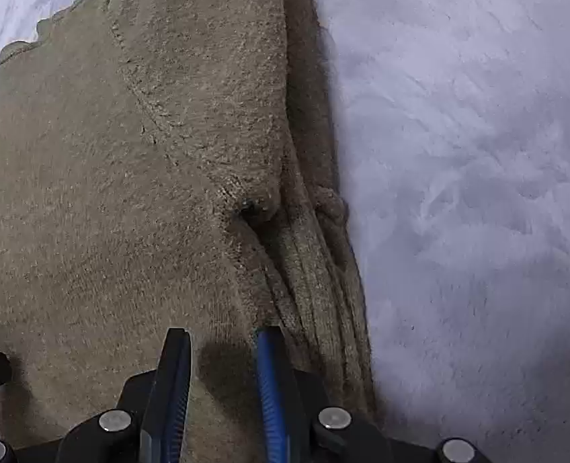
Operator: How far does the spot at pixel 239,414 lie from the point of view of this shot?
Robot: 132 millimeters
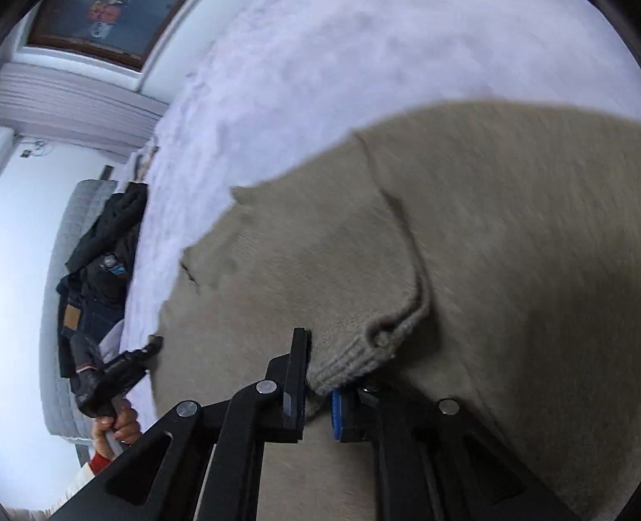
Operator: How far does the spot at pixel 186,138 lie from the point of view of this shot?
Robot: 448 millimeters
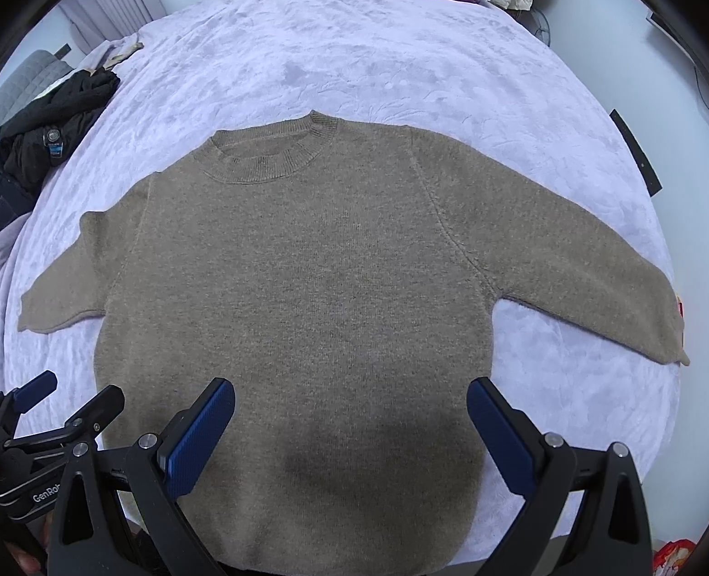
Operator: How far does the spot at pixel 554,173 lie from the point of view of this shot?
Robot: 243 millimeters
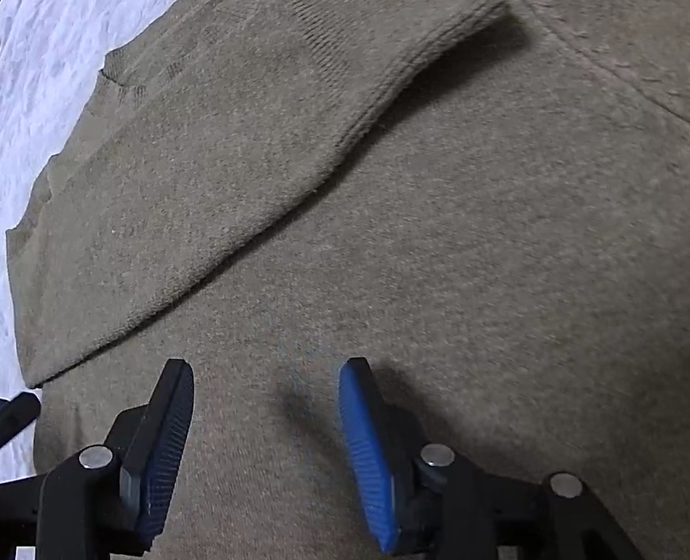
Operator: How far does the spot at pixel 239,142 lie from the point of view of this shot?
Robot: 185 millimeters
